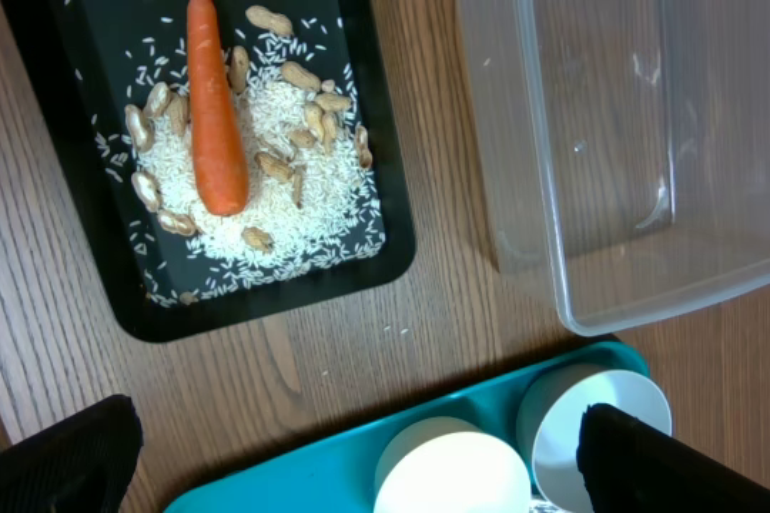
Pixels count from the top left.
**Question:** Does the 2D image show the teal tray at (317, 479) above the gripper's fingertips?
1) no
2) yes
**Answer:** 1

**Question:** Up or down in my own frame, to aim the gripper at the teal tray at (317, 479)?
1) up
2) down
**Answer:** 2

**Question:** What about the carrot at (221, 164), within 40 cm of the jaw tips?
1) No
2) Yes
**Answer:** 2

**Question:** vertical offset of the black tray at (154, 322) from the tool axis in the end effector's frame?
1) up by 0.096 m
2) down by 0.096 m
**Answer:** 2

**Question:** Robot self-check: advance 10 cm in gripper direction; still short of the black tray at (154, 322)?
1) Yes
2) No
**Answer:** 1

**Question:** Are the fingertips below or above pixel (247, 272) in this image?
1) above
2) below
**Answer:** 2

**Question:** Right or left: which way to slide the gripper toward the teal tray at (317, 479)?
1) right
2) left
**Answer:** 2

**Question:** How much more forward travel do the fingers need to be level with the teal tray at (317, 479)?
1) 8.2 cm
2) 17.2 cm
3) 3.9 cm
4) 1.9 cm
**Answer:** 2

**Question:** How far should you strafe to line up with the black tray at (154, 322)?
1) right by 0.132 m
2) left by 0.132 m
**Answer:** 2

